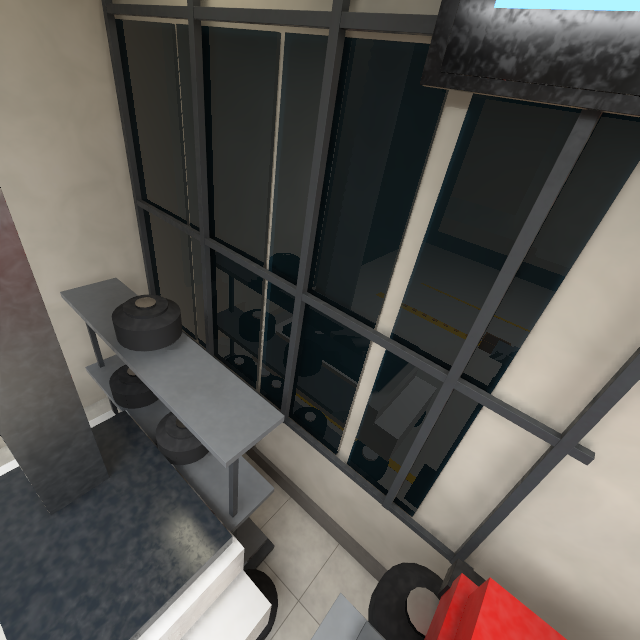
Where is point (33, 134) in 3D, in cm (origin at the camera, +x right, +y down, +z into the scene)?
(-205.7, -133.2, 237.4)

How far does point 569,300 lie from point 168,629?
2407 millimetres

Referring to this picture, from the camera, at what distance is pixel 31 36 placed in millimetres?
2155

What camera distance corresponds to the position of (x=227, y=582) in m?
2.061

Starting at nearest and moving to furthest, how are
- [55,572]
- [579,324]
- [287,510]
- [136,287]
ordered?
[579,324], [55,572], [287,510], [136,287]

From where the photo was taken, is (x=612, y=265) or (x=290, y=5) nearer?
(x=612, y=265)

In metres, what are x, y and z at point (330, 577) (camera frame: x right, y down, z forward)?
(0.087, 2.143, 2.751)

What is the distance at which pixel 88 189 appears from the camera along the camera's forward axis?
2.784m

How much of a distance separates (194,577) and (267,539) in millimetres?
1182

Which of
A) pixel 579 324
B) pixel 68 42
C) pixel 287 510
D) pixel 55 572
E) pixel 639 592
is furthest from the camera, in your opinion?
pixel 287 510

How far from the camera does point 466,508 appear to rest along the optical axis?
1934mm

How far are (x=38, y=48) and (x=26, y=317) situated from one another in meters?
2.093

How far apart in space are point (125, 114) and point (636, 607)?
4.310 metres

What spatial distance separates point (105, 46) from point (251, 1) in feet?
5.151

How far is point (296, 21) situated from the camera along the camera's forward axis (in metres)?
1.441

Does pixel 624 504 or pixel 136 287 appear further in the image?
pixel 136 287

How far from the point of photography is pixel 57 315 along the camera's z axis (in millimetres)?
3049

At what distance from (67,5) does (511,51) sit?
289.4 centimetres

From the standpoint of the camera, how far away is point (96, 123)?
2.622m

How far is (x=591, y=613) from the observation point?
1.665 metres

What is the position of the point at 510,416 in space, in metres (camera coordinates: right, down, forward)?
(0.850, 0.431, 1.475)

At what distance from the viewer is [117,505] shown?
6.606 ft

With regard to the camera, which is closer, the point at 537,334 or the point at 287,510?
the point at 537,334
